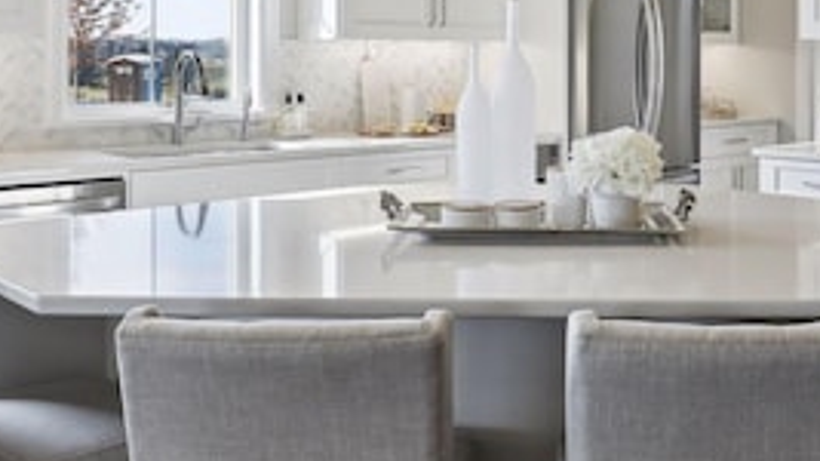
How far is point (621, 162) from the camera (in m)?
2.254
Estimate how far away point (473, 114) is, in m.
2.451
